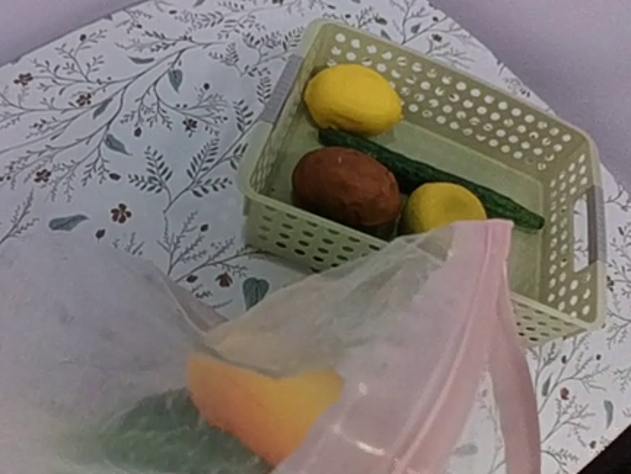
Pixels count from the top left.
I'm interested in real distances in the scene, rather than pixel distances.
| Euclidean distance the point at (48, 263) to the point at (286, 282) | 18.5cm |
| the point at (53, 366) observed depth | 30.4cm |
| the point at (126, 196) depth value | 38.3cm |
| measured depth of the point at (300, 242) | 35.6cm |
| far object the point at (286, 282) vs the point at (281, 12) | the point at (281, 12) |
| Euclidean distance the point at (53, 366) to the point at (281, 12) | 44.1cm |
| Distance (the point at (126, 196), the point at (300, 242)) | 15.0cm |
